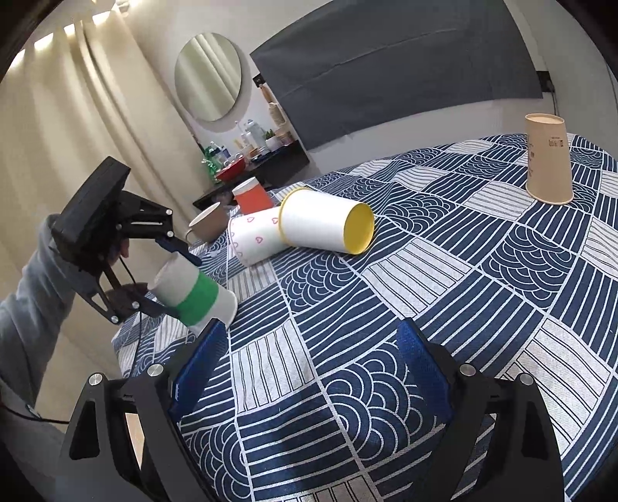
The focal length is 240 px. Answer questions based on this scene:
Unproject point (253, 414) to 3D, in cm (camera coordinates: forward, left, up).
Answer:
(14.8, 4.1, -11.9)

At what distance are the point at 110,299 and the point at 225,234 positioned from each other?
1.206ft

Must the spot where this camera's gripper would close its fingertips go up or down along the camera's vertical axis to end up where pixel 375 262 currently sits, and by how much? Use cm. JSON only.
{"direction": "up", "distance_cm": 3.2}

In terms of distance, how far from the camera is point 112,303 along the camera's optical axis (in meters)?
0.171

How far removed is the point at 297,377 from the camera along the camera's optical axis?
0.530ft

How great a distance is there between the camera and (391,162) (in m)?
0.423

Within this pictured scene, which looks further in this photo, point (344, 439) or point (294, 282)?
point (294, 282)

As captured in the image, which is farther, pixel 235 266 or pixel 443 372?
pixel 235 266

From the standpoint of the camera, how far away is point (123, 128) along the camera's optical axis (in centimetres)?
89.3

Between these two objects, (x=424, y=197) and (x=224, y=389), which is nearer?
(x=224, y=389)

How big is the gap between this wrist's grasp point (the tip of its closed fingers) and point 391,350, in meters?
0.063

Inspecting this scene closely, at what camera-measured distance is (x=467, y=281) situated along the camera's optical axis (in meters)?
0.153

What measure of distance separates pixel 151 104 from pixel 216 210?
4.031 feet

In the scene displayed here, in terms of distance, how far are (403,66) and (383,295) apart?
0.927 meters

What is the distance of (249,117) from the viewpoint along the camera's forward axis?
1.099 m

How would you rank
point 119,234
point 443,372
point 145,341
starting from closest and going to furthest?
point 443,372 < point 119,234 < point 145,341

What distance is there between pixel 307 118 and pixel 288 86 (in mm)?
190

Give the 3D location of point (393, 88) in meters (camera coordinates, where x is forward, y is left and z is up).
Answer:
(0.716, -0.334, 0.667)

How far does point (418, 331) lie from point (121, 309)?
0.248 meters

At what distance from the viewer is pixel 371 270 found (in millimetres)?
215

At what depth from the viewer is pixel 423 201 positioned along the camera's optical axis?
0.876ft

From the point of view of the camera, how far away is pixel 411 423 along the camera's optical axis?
99 millimetres

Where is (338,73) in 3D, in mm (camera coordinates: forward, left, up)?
(766, -128, 765)

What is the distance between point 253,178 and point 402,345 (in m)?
0.417

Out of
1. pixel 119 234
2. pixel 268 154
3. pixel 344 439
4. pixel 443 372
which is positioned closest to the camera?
pixel 443 372

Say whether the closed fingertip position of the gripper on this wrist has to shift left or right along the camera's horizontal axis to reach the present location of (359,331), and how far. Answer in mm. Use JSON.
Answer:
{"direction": "right", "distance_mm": 38}

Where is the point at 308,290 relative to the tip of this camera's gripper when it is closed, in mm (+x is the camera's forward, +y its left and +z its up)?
(109, 0, 4)
